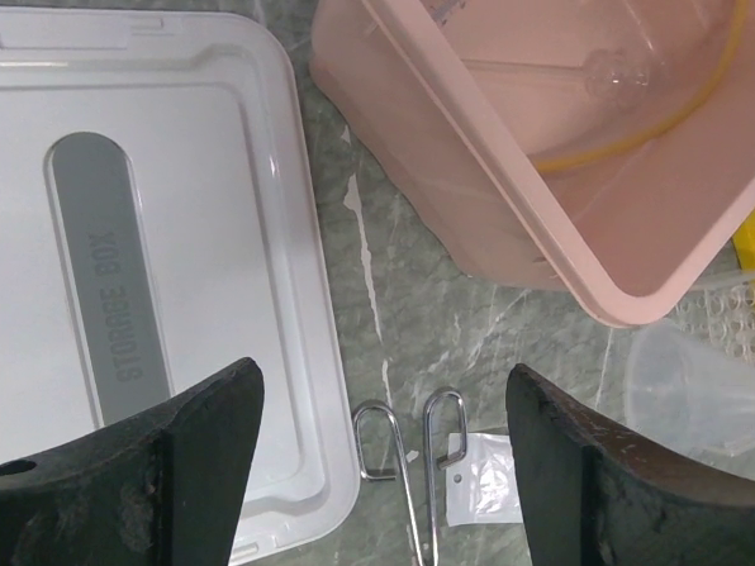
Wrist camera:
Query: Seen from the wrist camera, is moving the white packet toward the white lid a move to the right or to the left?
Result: Left.
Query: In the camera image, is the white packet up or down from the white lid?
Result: Down.
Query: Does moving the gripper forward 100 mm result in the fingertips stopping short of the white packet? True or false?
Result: False.
